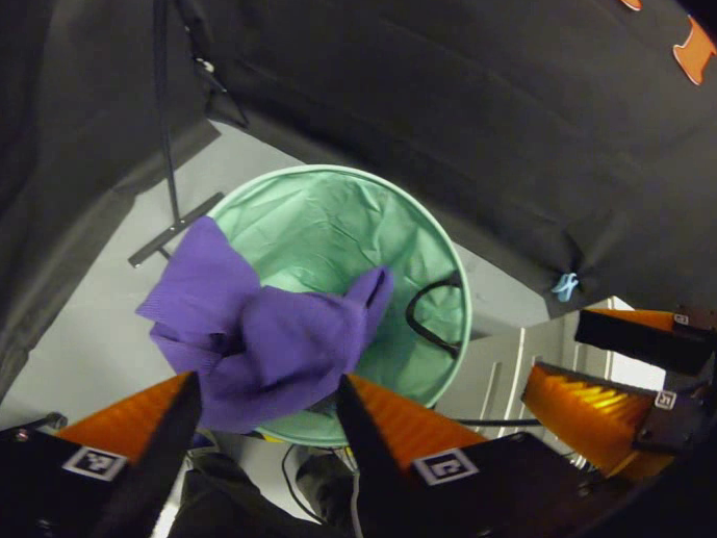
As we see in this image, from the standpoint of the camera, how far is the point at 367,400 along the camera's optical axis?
0.430 feet

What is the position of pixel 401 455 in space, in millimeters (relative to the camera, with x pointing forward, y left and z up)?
(88, -17, -65)

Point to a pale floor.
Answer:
(91, 338)

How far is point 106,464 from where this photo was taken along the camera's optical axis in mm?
54

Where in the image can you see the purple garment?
(255, 333)

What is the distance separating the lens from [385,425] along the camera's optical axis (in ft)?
0.356

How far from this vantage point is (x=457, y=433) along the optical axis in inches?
3.91

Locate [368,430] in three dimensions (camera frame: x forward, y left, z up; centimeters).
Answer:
(10.9, -0.7, -6.6)

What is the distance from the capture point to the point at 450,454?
0.270ft

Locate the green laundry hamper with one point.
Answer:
(444,255)

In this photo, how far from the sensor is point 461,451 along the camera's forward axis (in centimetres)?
8.2

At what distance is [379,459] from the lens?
0.093m

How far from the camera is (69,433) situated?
0.208 ft
